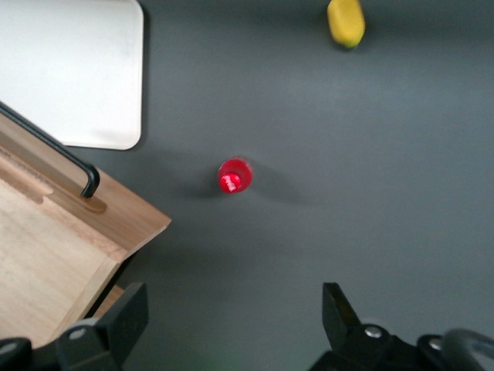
Question: Aligning with the black handle at (93, 175). Lateral correction? Vertical correction? Round it.
Answer: 0.15 m to the left, then 0.04 m up

Question: What's the remaining forward stroke to the black handle at (93, 175)? Round it.
Answer: 0.15 m

